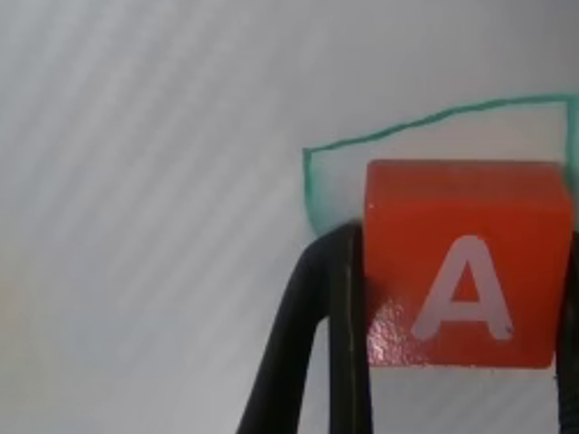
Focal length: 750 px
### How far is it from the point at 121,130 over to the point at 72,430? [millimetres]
61

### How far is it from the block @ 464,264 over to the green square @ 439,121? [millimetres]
23

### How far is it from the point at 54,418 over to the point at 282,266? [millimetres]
55

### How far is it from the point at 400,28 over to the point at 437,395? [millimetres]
67

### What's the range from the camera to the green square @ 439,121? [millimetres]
114

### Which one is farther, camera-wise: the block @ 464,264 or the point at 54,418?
point at 54,418

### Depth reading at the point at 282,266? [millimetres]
126

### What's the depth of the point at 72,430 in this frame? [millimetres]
144

